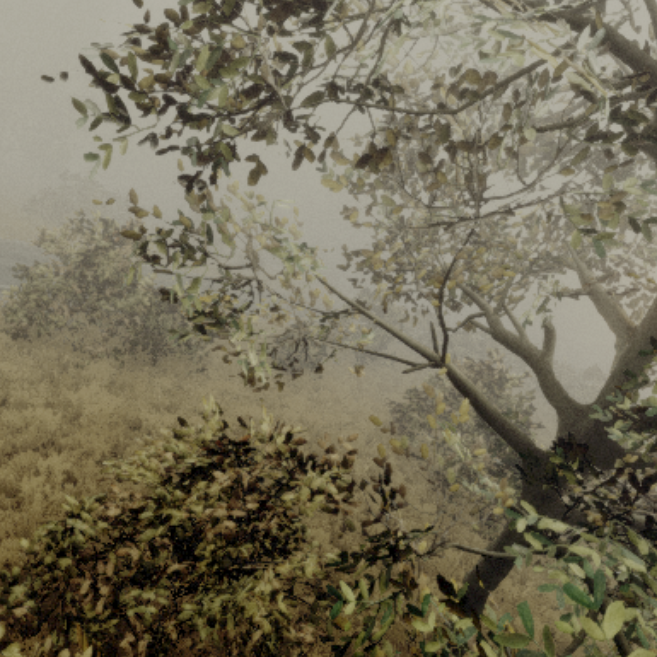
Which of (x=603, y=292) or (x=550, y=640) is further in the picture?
(x=603, y=292)

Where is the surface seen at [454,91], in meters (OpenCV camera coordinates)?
(1.04, -1.99, 5.07)

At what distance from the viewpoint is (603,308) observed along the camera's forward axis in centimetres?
693

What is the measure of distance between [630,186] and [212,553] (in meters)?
4.36

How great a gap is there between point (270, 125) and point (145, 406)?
786 centimetres

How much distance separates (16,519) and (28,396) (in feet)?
13.4

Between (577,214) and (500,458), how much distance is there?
797cm

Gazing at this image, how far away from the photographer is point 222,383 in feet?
45.7

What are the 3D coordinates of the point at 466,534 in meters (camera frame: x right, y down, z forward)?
(2.80, 4.30, 11.24)

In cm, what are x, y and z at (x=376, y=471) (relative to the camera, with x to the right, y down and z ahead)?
(107, 342, 1274)

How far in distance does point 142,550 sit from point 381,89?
437 centimetres

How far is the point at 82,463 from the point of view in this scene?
7.94 metres

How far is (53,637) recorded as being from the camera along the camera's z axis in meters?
4.56

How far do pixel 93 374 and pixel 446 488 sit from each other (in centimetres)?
860

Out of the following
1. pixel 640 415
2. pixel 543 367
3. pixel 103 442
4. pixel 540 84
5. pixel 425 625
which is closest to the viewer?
pixel 425 625

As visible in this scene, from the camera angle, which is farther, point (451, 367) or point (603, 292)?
point (603, 292)

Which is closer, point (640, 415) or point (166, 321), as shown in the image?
point (640, 415)

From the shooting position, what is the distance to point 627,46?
4.56 metres

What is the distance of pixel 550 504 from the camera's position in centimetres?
660

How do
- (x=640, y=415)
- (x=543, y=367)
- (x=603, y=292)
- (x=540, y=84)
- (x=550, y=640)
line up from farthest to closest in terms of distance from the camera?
(x=603, y=292)
(x=543, y=367)
(x=640, y=415)
(x=540, y=84)
(x=550, y=640)

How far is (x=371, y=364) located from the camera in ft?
85.3

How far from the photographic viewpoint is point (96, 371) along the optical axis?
11.4m

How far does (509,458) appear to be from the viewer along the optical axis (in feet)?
35.9
